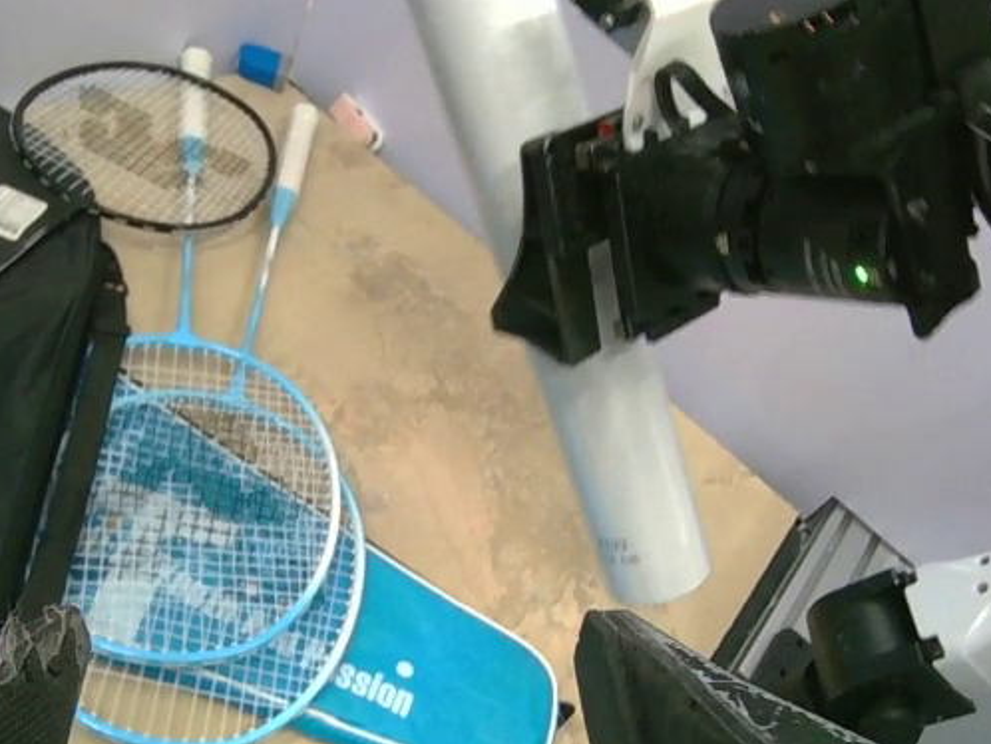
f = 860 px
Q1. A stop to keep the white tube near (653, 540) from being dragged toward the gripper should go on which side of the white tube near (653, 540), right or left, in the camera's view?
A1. left

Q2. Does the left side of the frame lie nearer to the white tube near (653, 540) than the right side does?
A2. no

